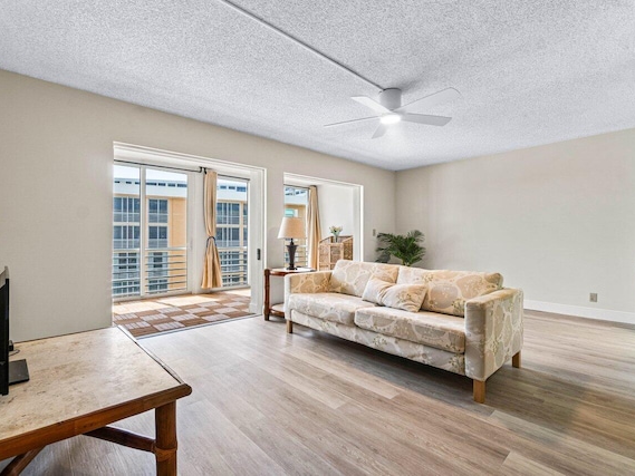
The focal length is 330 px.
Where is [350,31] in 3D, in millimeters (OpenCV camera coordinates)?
(220, -1367, 2183)

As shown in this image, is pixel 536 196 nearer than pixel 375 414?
No

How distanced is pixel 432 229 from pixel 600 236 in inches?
93.8

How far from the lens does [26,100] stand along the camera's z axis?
2.81 metres

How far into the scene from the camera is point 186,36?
223 cm

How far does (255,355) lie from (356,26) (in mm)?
2756

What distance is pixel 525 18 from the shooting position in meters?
2.07

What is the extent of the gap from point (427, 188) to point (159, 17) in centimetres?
526

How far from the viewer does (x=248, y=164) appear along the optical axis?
442 centimetres

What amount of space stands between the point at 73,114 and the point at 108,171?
58 cm

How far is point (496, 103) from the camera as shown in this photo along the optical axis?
3355 millimetres

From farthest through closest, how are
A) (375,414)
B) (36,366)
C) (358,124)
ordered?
(358,124), (375,414), (36,366)

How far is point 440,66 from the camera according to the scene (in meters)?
2.62

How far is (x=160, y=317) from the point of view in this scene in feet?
14.5

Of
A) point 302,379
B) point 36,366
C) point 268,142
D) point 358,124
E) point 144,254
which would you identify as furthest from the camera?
point 144,254

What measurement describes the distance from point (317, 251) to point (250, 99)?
4675 mm

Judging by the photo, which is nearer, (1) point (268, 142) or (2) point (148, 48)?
(2) point (148, 48)

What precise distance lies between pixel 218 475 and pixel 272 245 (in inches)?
131

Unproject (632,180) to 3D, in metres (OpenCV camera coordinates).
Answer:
(3.98, -0.73, 4.25)

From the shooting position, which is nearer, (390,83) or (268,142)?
(390,83)

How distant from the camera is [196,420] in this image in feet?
6.52

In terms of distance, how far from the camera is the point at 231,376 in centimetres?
260

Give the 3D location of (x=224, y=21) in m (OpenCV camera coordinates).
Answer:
(-0.59, -1.38, 2.08)
